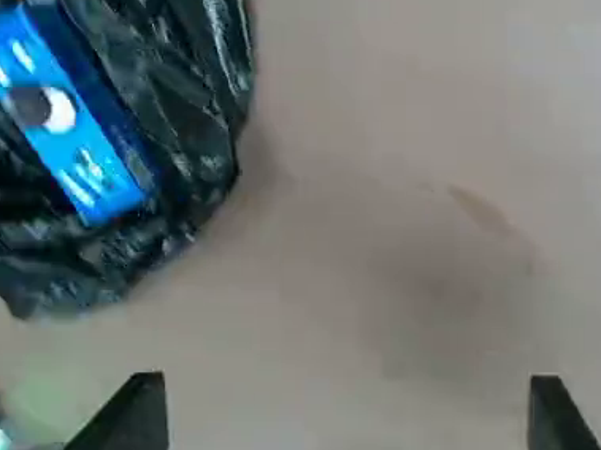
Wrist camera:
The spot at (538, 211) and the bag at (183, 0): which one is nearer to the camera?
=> bag at (183, 0)
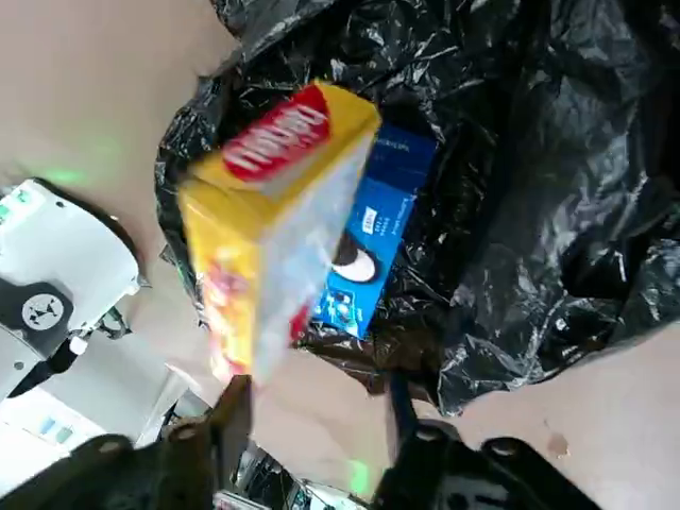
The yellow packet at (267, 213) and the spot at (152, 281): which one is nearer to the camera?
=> yellow packet at (267, 213)
